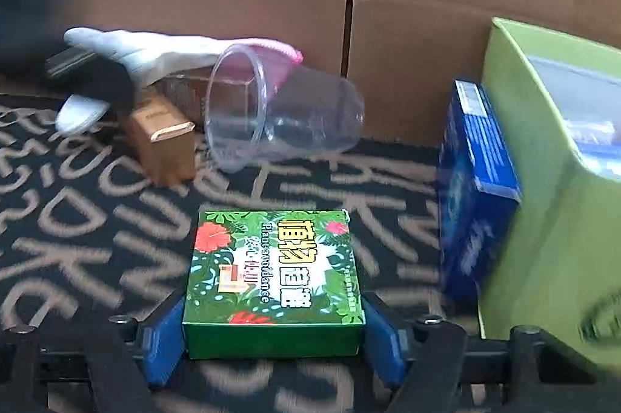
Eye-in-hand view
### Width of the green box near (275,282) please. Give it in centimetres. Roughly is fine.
roughly 5 centimetres

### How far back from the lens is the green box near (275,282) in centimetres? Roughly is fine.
roughly 13 centimetres

